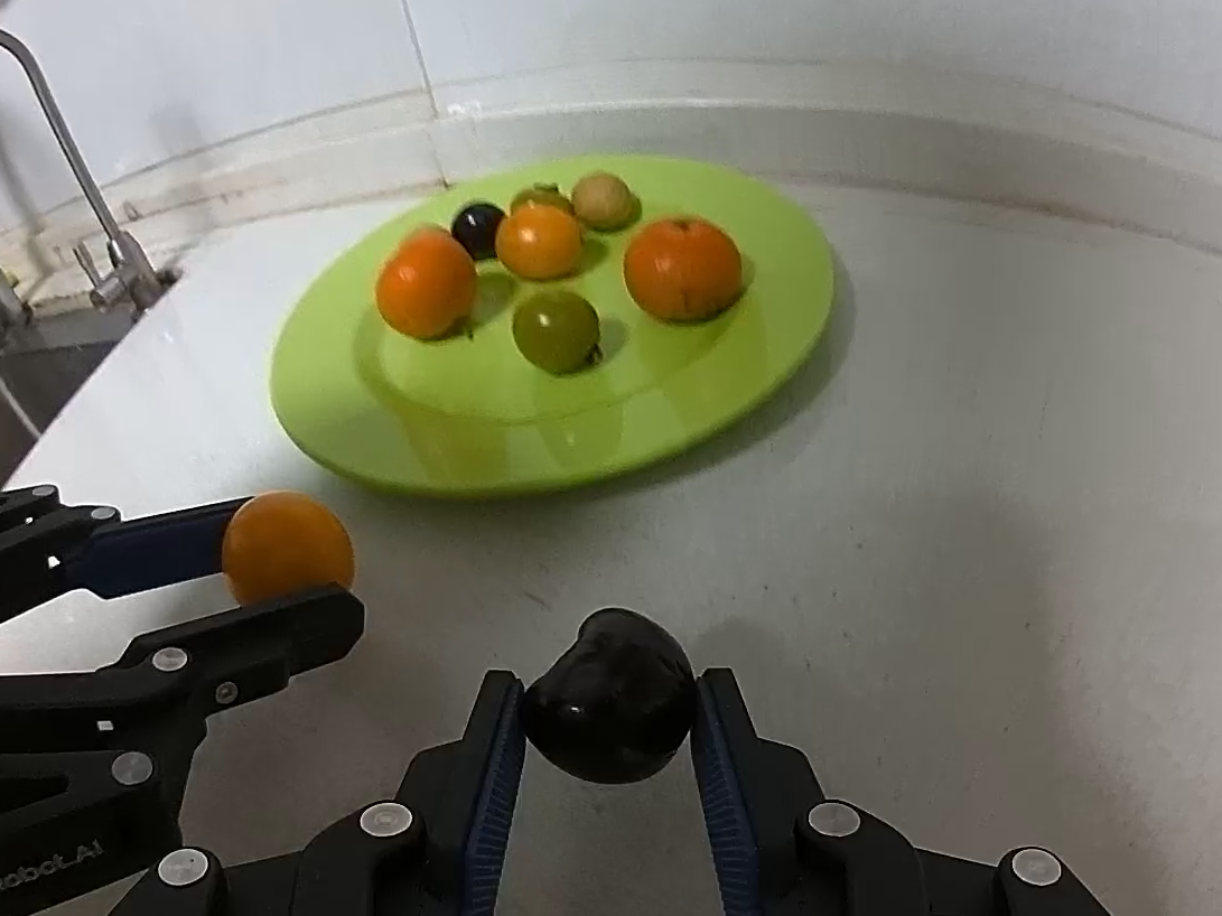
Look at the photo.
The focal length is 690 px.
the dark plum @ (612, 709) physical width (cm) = 2.5
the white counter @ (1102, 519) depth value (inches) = 6.5
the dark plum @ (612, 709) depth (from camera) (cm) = 10.7
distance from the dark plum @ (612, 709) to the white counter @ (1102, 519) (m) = 0.160
